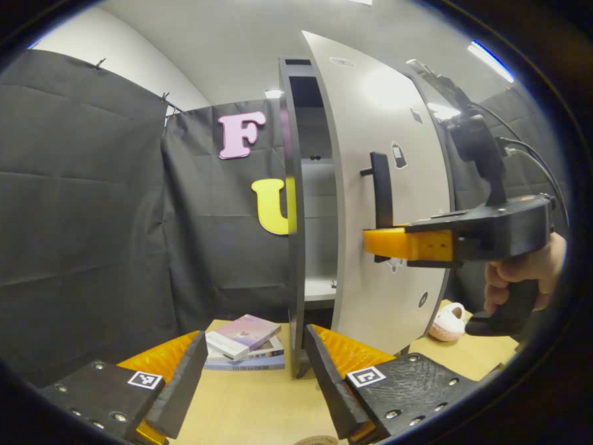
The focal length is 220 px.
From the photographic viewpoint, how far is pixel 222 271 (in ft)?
3.619

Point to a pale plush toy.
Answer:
(449, 322)

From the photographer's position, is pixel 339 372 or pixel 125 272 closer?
pixel 339 372

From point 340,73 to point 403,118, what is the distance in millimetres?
172

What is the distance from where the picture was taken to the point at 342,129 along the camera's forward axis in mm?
348

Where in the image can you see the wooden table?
[250,409]

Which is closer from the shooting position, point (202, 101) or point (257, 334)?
point (257, 334)

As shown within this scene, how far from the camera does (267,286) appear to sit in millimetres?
1122

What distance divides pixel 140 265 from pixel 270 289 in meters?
0.729

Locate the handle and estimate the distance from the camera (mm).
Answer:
(381, 184), 311 mm

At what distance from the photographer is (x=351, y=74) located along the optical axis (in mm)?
347

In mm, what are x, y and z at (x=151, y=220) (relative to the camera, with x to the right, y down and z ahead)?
(-796, -12, 976)

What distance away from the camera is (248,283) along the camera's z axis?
1.114m

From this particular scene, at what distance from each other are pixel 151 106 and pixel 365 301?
1618 mm

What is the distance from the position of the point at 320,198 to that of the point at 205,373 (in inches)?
33.29

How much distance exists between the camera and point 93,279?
57.7cm

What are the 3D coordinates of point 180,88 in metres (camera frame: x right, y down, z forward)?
(-1.243, -1.824, 1.748)

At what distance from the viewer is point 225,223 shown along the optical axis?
1.119m

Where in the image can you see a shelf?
(320, 287)

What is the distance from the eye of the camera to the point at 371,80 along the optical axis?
35.7cm

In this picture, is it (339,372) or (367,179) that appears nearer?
(339,372)

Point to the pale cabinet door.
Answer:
(389,125)
